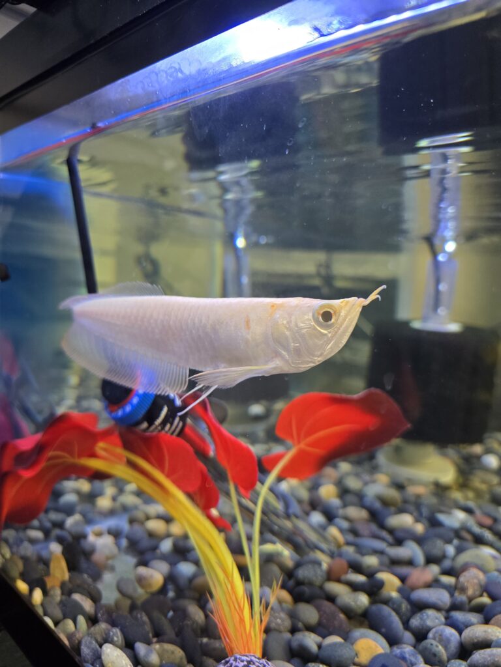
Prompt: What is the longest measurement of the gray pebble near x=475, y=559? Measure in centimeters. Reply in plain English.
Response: It's about 2.6 centimetres long.

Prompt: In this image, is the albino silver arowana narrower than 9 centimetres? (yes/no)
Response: Yes

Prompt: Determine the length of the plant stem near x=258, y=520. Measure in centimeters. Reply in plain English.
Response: It's about 8.5 centimetres long.

